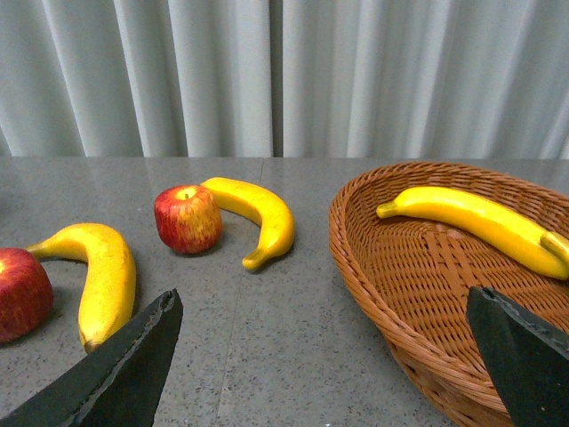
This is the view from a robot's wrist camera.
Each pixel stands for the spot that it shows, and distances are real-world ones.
**Question:** For the log: distance between the point at x=161, y=127 and the point at x=381, y=64? Round it.
**Answer:** 16 inches

**Question:** What's the camera depth reading for the point at x=381, y=64? Round it.
**Answer:** 23 inches

**Question:** Is the point at x=83, y=309 more distant from the camera than 20 inches? Reply YES or NO.
**Answer:** NO

